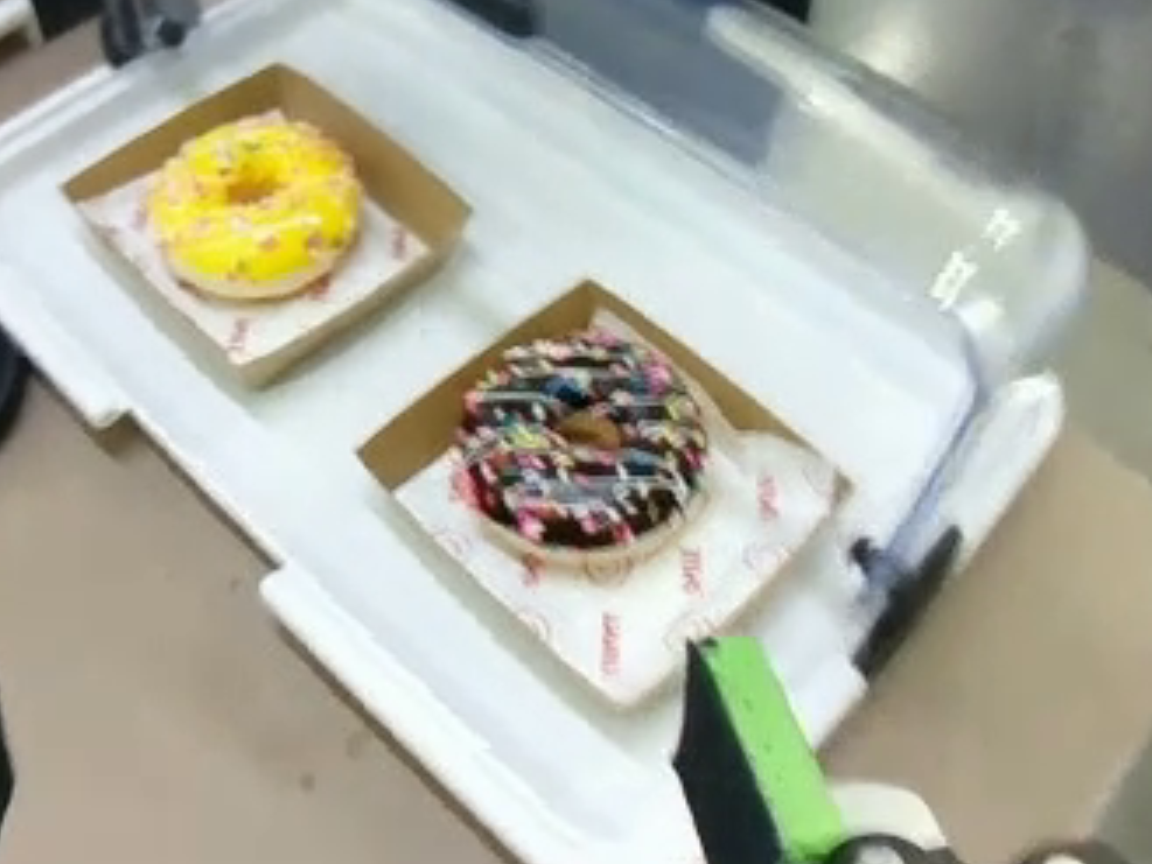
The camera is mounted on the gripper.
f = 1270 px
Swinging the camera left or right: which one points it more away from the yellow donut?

Right

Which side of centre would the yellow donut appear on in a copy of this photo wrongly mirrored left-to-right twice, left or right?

Left

